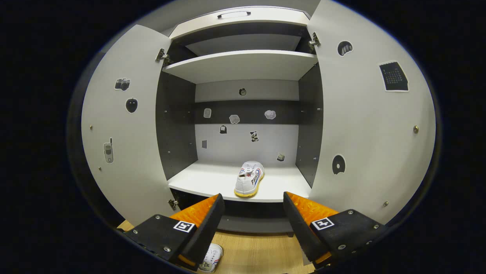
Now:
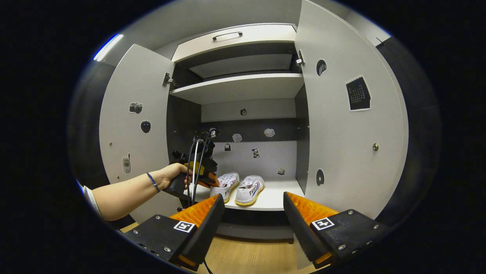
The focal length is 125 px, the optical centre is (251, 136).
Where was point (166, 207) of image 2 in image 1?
[157, 201]
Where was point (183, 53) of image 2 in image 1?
[182, 30]
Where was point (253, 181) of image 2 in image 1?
[253, 168]
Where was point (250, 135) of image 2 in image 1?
[249, 116]
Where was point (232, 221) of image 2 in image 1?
[230, 213]
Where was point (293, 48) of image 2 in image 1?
[305, 30]
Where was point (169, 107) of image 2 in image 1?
[160, 85]
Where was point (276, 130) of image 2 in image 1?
[278, 113]
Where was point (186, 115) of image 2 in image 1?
[179, 94]
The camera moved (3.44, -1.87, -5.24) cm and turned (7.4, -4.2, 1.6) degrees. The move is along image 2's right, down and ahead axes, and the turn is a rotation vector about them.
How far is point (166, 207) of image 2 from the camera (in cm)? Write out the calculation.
In image 1: (157, 201)
Lens distortion: too large to triangulate
Estimated depth ≈ 30.3 cm
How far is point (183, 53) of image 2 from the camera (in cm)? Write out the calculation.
In image 1: (182, 30)
Lens distortion: too large to triangulate
Estimated depth ≈ 35.3 cm
